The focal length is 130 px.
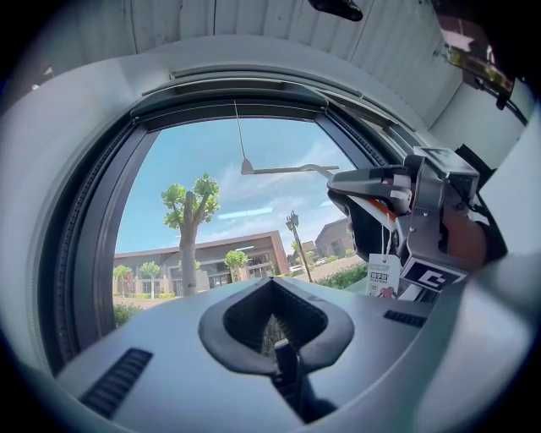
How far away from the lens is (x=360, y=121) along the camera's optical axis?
0.357 metres

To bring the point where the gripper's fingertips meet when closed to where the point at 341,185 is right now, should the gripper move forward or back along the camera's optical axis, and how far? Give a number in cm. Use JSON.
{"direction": "forward", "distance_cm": 4.5}

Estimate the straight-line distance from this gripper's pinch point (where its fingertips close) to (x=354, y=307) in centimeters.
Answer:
6.9

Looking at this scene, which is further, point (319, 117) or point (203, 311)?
point (319, 117)

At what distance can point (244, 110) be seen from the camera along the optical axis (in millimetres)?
400

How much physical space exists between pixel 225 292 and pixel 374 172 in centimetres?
19.0

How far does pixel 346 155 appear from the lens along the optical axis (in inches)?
15.86

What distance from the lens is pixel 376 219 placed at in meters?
0.134

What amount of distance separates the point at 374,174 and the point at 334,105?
556 mm

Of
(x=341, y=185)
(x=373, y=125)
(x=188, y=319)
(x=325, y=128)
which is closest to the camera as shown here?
(x=188, y=319)

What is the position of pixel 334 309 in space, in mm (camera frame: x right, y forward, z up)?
(33, 53, -48)

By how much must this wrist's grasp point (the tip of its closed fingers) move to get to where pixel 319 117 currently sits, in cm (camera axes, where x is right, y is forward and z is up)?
(22.0, 36.5, 50.3)

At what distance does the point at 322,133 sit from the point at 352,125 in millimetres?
138

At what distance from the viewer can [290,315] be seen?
7.6 centimetres

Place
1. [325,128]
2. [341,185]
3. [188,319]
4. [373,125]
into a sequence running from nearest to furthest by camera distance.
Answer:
[188,319]
[341,185]
[325,128]
[373,125]

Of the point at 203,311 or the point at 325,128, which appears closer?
the point at 203,311

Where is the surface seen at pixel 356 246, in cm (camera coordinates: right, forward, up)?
(11.1, 14.3, -4.0)

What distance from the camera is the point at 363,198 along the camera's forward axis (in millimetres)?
139

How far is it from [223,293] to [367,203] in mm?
176

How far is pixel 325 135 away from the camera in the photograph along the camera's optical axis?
469 mm

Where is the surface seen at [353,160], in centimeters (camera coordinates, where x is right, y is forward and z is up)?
(29.2, 37.8, 19.3)

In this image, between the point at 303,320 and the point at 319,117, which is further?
the point at 319,117

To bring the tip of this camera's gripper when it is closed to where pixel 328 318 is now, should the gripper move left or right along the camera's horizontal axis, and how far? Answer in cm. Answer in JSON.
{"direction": "right", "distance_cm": 1.9}

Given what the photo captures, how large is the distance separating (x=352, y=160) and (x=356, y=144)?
5.8 centimetres

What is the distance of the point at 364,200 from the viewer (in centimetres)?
13.8

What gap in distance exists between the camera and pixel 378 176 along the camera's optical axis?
4.56 inches

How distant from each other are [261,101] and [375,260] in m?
0.558
